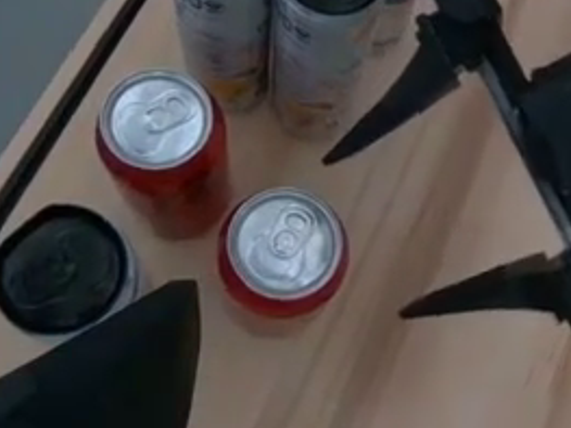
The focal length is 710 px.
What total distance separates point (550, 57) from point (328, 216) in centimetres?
32.6

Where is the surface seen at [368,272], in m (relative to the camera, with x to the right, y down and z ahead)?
(0.060, 0.042, 0.506)

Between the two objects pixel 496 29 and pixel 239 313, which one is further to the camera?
pixel 239 313

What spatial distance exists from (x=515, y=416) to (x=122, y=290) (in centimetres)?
31.1

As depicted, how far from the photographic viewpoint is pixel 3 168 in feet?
1.675

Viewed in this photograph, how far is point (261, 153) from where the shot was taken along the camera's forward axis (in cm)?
48.1

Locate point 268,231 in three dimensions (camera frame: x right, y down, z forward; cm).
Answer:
(-0.8, 0.8, 33.9)

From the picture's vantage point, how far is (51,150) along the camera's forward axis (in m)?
0.477

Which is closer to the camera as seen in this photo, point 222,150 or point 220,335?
point 222,150

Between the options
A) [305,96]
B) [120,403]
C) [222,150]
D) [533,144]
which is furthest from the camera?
[305,96]

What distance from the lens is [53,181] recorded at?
47.0 centimetres

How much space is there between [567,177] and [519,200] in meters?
0.265

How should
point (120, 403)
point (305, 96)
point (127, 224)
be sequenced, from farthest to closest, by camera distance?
point (127, 224), point (305, 96), point (120, 403)

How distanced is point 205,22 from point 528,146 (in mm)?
190

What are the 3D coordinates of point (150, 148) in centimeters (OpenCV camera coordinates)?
(-6.5, -3.2, 35.0)

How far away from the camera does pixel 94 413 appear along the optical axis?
0.068m

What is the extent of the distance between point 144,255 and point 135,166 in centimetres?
12.1

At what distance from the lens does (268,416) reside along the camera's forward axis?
1.558 ft

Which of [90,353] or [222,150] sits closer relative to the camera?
[90,353]

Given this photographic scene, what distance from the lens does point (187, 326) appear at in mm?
96

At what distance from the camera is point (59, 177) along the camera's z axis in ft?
1.546

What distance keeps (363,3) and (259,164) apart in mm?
162

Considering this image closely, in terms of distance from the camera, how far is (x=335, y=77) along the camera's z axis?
398 millimetres
